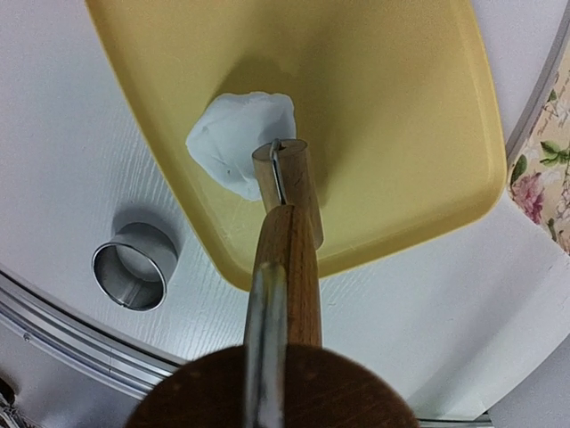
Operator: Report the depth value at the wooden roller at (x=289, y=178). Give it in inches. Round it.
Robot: Looks like 6 in.
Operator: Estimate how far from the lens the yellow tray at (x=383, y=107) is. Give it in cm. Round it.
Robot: 17 cm or so.
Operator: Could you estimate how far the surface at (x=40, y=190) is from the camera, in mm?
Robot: 210 mm, roughly.
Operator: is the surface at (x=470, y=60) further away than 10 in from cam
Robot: no
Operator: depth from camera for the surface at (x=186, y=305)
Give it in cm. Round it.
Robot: It's about 25 cm away.
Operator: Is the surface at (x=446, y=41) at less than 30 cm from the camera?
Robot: yes
